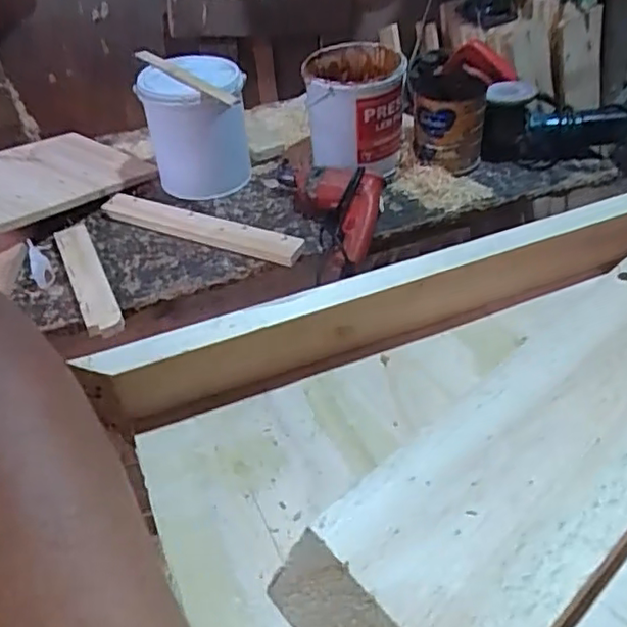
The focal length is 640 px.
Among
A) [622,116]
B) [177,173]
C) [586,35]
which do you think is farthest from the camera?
[586,35]

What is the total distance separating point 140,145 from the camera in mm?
1397

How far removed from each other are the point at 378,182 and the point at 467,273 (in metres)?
0.710

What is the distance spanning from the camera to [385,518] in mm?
241

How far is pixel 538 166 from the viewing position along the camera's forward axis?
3.843 feet

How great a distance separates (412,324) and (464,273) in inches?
1.56

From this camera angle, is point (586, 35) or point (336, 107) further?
point (586, 35)

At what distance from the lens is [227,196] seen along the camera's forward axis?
3.970 ft

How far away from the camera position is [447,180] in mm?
1138

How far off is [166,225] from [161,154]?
297mm

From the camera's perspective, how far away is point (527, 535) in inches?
9.15

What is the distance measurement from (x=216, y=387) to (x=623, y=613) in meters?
0.195

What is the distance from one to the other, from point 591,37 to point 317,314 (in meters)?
1.723

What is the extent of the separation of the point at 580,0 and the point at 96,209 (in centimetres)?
125.6

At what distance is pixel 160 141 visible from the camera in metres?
1.356

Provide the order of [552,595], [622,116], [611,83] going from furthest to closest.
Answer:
[611,83] → [622,116] → [552,595]

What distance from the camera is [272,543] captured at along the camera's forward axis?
9.93 inches

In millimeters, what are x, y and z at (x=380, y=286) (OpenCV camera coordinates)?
(34, -14, 328)

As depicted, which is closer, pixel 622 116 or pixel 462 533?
pixel 462 533

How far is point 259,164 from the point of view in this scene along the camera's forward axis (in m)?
1.301

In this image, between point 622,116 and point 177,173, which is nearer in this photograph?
point 622,116

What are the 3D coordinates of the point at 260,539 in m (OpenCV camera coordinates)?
(-0.021, 0.090, 0.254)

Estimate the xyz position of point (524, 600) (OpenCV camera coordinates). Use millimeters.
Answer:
(71, 96, 214)
